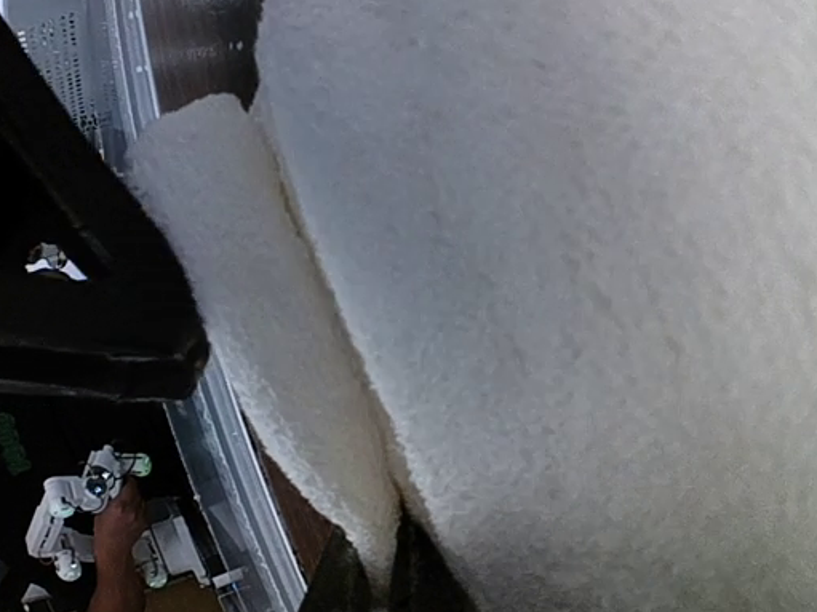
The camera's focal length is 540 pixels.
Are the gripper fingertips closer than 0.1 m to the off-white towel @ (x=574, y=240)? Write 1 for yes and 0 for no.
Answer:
1
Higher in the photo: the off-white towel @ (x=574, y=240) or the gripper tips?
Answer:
the off-white towel @ (x=574, y=240)
